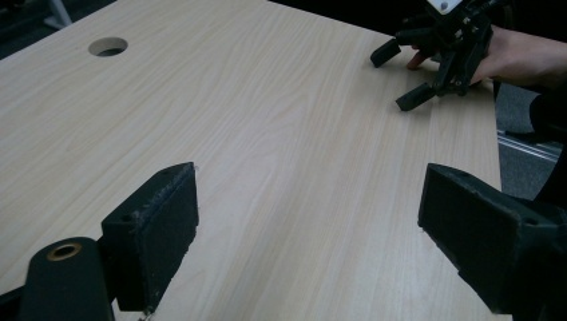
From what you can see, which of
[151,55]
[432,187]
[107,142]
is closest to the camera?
[432,187]

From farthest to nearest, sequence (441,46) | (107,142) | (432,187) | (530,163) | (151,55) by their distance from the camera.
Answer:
1. (530,163)
2. (151,55)
3. (441,46)
4. (107,142)
5. (432,187)

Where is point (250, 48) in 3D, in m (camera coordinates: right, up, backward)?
(-0.046, 0.162, -0.422)

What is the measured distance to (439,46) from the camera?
1.176 ft

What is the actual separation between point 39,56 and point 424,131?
0.494 meters

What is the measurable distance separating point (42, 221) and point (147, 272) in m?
0.244

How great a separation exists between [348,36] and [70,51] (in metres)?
0.405

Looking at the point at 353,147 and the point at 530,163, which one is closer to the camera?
the point at 353,147

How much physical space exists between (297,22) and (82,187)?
0.399 metres

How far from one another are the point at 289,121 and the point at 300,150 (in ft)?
0.146

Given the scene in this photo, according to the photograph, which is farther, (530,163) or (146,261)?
(530,163)

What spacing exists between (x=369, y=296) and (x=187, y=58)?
1.173ft

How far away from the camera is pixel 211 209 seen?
0.853ft

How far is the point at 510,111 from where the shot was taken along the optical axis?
1.503 m

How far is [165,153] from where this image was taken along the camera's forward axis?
0.293m

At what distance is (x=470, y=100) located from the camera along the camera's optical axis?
1.298 ft

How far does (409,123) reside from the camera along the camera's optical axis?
35.6 cm

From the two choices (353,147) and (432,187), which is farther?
(353,147)

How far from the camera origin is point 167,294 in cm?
21.4

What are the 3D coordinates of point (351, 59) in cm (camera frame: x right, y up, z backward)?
(10.3, 15.0, -43.2)

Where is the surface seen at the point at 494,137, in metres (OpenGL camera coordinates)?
(0.262, 0.028, -0.355)

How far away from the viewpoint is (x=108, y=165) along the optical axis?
27.8cm

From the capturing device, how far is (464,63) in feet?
1.049
